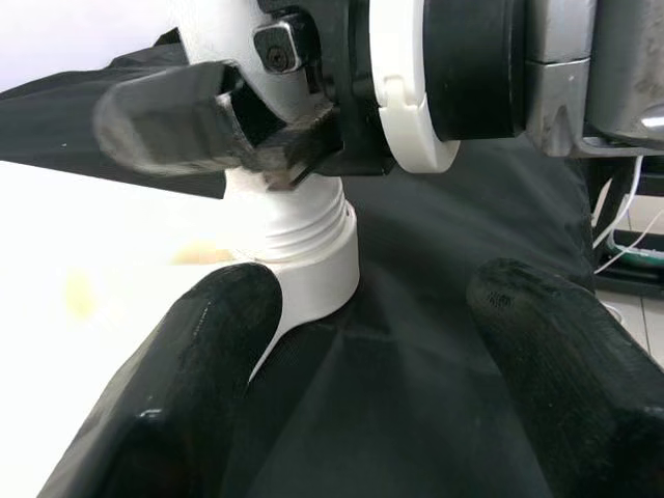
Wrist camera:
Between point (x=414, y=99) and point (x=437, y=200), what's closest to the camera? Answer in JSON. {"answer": "point (x=414, y=99)"}
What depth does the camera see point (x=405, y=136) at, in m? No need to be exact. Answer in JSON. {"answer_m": 0.10}
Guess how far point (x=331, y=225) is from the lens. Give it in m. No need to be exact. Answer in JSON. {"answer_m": 0.18}
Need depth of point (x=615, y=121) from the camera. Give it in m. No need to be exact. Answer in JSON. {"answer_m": 0.08}
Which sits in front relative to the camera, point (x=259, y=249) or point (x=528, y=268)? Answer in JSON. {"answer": "point (x=528, y=268)"}
